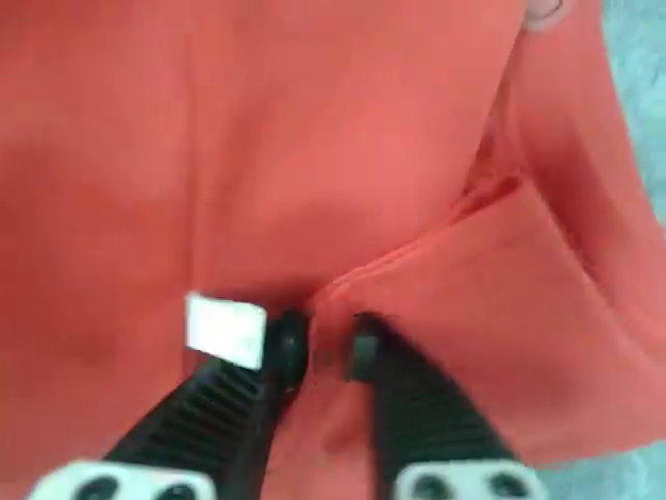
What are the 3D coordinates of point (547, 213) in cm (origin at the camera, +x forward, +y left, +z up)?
(13.2, -6.1, 0.9)

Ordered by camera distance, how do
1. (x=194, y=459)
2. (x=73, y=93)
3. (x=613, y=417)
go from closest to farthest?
(x=194, y=459), (x=73, y=93), (x=613, y=417)

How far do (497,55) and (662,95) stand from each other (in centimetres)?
6.6

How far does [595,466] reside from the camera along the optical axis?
0.181 meters

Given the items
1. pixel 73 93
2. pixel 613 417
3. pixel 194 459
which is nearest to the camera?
pixel 194 459

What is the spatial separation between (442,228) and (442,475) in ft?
0.245

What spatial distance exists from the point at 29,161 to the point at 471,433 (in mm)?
119

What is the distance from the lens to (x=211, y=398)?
9.6 cm

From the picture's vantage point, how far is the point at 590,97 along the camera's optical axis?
0.125 metres

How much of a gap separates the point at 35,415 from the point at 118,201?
68mm

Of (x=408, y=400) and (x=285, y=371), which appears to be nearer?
(x=408, y=400)

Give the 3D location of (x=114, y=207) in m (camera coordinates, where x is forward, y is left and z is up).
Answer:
(0.124, 0.056, 0.010)

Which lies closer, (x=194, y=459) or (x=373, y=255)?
(x=194, y=459)

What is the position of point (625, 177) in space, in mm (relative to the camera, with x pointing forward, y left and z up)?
(129, -81, 19)

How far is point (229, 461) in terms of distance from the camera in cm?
8.3

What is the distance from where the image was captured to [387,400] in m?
0.098

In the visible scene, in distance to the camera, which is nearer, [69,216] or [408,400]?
[408,400]

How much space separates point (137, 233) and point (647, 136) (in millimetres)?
158

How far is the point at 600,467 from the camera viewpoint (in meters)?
0.181

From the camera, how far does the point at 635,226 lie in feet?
0.431

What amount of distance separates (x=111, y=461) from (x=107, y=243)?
6.7cm

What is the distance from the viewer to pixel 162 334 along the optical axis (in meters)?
0.137

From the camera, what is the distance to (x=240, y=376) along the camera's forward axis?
0.104 metres
